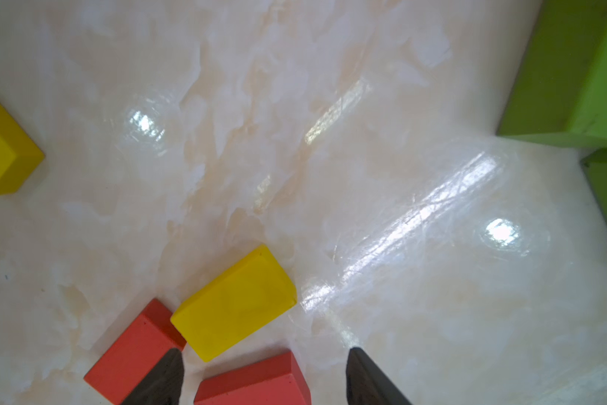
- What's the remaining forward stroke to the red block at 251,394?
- 0.020 meters
